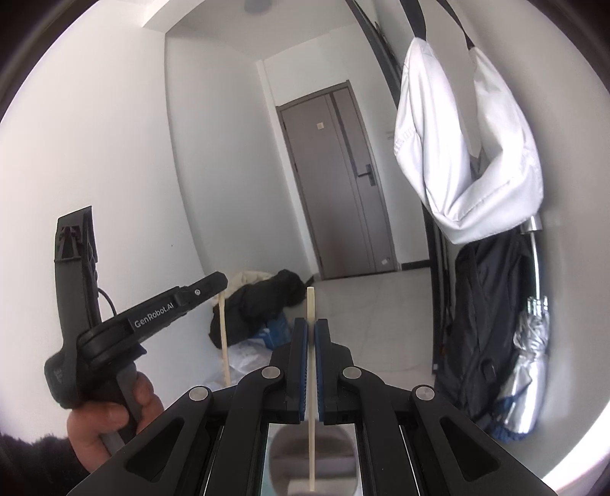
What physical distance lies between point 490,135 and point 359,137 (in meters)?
2.14

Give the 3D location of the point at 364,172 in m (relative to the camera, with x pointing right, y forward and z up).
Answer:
(0.505, 2.113, 0.895)

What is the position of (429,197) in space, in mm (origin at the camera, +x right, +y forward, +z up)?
(144, 255, 83)

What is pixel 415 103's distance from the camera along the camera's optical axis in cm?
23.8

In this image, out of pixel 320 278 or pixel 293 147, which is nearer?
pixel 293 147

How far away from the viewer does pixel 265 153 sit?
2.02 meters

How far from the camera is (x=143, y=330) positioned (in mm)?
107

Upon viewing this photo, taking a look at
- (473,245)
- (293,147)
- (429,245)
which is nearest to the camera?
(473,245)

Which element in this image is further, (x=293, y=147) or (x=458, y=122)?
(x=293, y=147)

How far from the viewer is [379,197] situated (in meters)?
2.15

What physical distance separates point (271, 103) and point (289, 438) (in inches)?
109.70

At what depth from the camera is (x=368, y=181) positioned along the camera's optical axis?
2.13m

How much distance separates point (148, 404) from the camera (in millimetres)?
117

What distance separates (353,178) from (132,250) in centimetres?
197.4

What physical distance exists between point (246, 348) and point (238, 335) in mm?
171

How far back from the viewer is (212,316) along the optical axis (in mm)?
1220

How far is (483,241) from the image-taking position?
0.929ft
